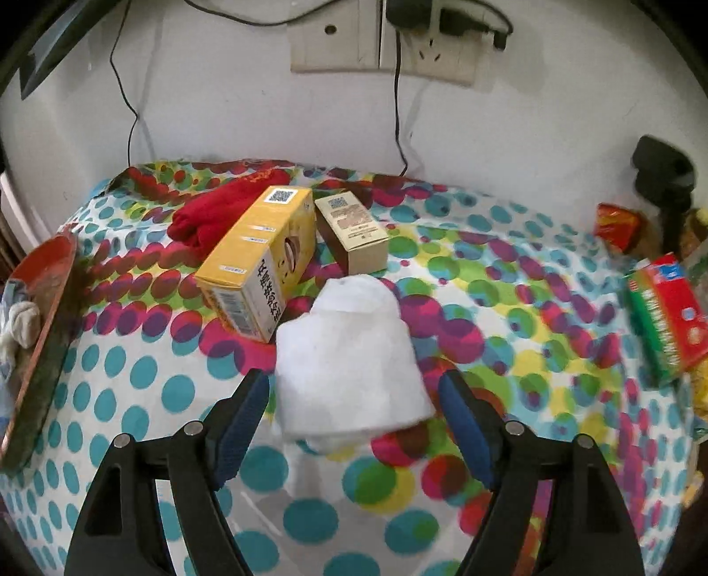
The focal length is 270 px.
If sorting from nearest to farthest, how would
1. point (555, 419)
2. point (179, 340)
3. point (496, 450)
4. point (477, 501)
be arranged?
point (496, 450)
point (477, 501)
point (555, 419)
point (179, 340)

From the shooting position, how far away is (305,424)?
0.355 ft

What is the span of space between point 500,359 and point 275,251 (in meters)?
0.147

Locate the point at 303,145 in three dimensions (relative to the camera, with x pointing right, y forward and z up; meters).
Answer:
(-0.055, 0.267, 0.173)

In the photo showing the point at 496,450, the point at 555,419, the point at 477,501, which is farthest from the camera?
the point at 555,419

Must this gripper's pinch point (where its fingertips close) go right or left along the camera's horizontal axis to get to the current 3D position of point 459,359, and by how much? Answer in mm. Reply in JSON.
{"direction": "right", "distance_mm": 62}

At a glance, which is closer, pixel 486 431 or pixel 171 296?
pixel 486 431

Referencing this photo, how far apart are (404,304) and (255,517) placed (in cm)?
15.3

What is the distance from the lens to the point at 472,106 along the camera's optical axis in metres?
0.197

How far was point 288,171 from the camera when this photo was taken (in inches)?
10.58

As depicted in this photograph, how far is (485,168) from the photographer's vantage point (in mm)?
245

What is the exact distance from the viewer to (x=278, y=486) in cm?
10.8

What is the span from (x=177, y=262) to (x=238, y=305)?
0.119m

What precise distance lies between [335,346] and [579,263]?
25.6 cm

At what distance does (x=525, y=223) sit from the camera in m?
0.235

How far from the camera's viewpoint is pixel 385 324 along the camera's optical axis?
12.9 cm

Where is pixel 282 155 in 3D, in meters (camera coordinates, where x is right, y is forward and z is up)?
(-0.081, 0.276, 0.167)

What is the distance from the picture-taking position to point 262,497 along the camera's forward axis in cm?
10.3

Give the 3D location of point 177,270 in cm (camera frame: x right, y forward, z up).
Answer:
(-14.5, 19.1, 2.5)

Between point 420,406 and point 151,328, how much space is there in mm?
186

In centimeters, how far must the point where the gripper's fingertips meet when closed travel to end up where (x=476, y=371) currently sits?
7.3

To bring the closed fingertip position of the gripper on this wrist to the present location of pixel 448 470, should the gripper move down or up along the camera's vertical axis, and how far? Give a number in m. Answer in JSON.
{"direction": "down", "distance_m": 0.048}

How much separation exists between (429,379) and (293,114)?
279mm

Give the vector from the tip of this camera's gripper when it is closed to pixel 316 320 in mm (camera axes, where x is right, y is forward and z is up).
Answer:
(-18, 1, 27)

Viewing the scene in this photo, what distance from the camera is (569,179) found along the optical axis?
214 millimetres

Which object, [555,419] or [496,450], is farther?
[555,419]

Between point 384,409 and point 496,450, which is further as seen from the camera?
point 384,409
